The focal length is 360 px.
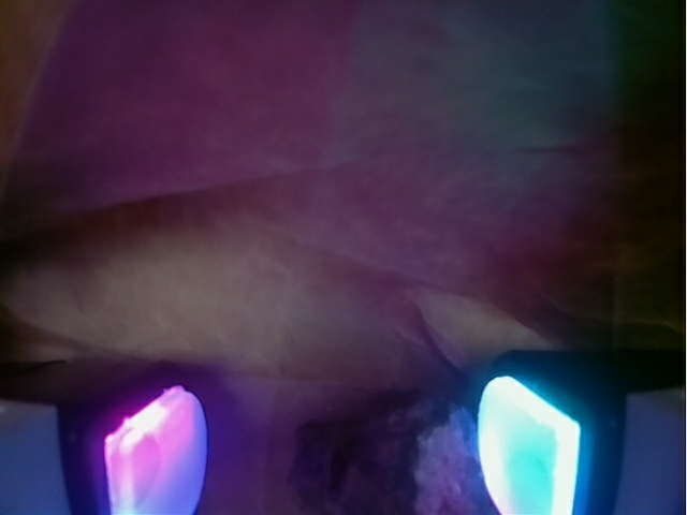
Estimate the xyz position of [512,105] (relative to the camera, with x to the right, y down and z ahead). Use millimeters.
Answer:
(47, -39, 86)

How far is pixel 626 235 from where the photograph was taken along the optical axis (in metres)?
0.09

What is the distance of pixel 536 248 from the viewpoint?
8.8cm

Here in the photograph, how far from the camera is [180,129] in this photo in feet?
0.26

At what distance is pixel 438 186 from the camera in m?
0.09

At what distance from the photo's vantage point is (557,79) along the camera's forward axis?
86 millimetres

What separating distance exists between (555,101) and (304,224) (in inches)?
2.83

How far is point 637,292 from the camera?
8.8 centimetres

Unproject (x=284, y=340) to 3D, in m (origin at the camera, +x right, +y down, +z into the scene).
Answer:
(-0.009, 0.018, 0.081)

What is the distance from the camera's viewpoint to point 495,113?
0.09m

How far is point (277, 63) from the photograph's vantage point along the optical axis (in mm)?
80

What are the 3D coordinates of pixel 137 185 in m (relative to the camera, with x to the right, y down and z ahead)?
(-0.043, -0.018, 0.078)

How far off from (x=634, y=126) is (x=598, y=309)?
0.05 metres

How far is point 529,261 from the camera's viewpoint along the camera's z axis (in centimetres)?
8.8

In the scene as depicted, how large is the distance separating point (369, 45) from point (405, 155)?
2.7 centimetres

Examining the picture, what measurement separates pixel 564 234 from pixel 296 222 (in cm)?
6.8

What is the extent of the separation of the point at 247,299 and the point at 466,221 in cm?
5.6
